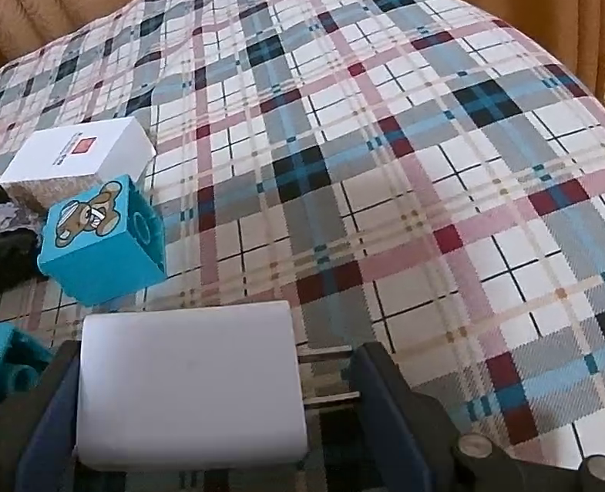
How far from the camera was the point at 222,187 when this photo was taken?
0.197m

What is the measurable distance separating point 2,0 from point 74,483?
19.36 inches

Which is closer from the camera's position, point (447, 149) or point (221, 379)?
point (221, 379)

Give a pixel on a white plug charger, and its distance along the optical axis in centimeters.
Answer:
(188, 385), 9.9 centimeters

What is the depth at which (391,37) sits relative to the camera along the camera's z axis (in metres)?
0.222

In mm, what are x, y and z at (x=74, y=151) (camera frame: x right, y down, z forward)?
(-107, -45, 202)

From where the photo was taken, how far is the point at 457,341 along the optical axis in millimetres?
124

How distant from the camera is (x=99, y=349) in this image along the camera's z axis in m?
0.101

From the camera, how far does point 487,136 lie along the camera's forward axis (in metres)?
0.165

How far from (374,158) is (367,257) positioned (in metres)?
0.045

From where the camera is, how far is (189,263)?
176 millimetres

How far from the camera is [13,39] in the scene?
0.421 m

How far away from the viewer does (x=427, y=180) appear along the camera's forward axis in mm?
163

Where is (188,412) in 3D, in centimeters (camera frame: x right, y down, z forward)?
(-2.4, 3.6, 9.6)

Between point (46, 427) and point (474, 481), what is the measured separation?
0.255 feet

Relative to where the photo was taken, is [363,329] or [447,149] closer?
[363,329]

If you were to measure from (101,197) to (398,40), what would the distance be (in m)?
0.160

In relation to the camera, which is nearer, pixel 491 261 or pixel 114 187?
pixel 491 261
